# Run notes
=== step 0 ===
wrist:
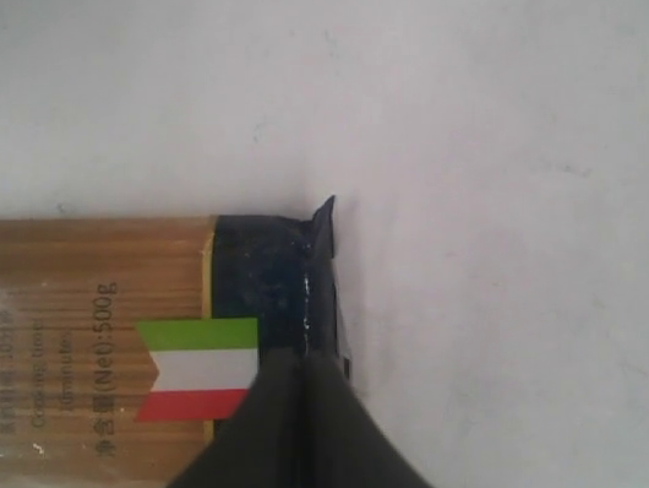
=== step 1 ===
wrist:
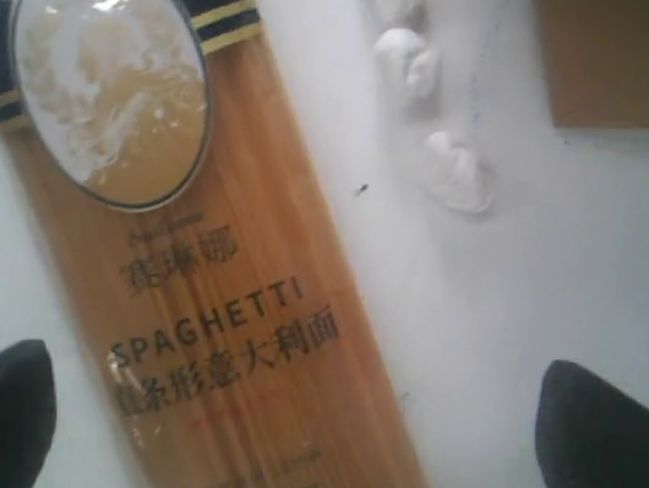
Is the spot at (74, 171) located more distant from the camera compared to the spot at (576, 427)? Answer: yep
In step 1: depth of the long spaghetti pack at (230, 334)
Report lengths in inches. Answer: 6.9 inches
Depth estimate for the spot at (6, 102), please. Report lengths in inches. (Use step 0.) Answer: 7.9 inches
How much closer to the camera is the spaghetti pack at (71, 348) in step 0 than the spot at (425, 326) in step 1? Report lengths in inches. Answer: 1.3 inches
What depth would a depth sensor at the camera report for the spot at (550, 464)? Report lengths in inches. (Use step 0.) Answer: 7.9 inches
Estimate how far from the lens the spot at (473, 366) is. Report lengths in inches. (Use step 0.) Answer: 7.9 inches
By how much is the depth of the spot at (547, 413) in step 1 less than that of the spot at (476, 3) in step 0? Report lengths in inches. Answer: 3.0 inches
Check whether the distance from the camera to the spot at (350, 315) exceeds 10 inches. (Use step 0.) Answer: nope
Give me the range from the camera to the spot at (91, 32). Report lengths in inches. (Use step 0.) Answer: 7.8 inches
